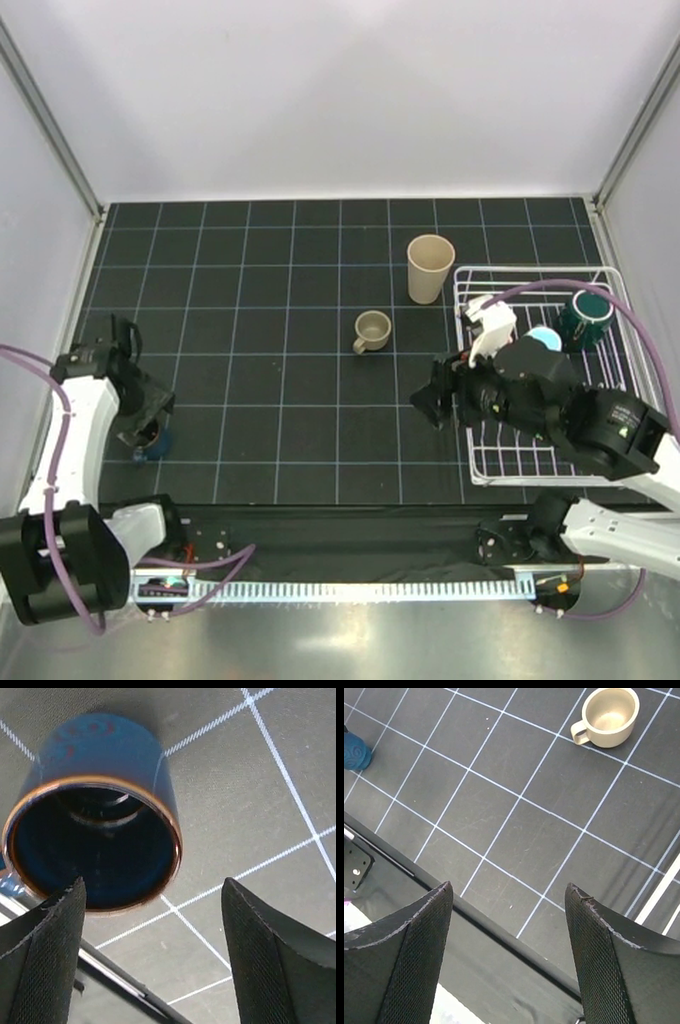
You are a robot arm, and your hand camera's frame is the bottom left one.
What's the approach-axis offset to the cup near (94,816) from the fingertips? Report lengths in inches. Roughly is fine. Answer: 2 in
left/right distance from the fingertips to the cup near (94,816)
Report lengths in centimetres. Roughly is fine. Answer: 3 cm to the left
